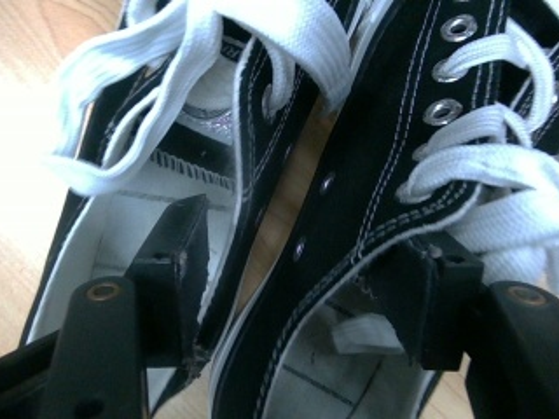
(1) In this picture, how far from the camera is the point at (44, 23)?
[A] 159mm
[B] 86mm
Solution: [A] 159mm
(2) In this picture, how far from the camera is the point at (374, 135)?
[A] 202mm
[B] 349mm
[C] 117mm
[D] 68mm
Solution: [C] 117mm
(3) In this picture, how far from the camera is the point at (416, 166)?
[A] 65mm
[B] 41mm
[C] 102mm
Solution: [C] 102mm
